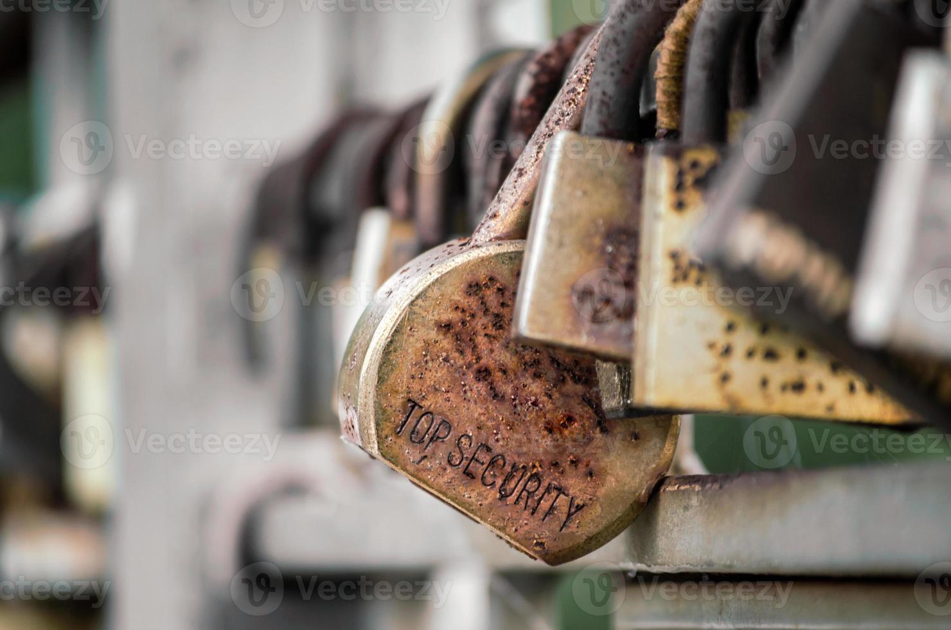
Which is more close to camera, the spot at pixel (915, 212) or the padlock shackle near (531, 159)?
[A] the padlock shackle near (531, 159) [B] the spot at pixel (915, 212)
B
At what distance from the camera does the rusty padlock near (495, 388) appear?
[A] 29 centimeters [B] 53 centimeters
A
How far is it from the padlock shackle near (531, 159) over to the rusty padlock near (495, 388), in centimetres? A rough figure will do.
4 centimeters
